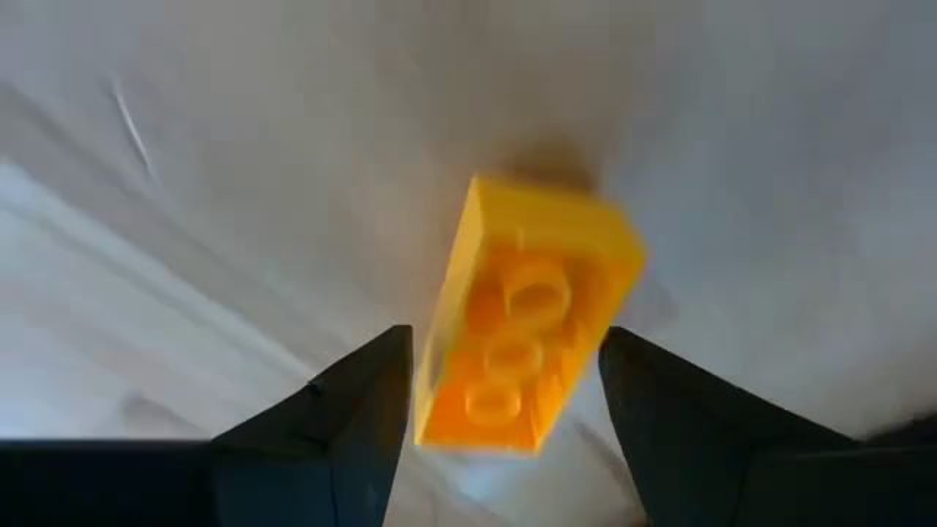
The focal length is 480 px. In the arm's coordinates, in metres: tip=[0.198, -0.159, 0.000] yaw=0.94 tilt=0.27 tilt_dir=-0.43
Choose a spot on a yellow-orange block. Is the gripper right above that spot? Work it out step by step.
Yellow-orange block: pixel (529, 322)
Where the gripper would land: (515, 350)
Error right in the image ≈ 0.001 m
Error up in the image ≈ 0.016 m
Image right, in the arm's axes = (cos(yaw), sin(yaw)) = (cos(0.94), sin(0.94)) = (0.590, 0.808)
Image up, in the arm's axes = (-sin(yaw), cos(yaw)) = (-0.808, 0.590)
Move = error right × image right + error up × image up = 0.001 × (0.590, 0.808) + 0.016 × (-0.808, 0.590) = (-0.012, 0.010) m
Goal = tip + move = (0.198, -0.159) + (-0.012, 0.010) = (0.186, -0.149) m
Distance to move = √((-0.012)² + 0.010²) = 0.016 m
Lined up (within 0.02 m)? 0.016 < 0.02, so yes
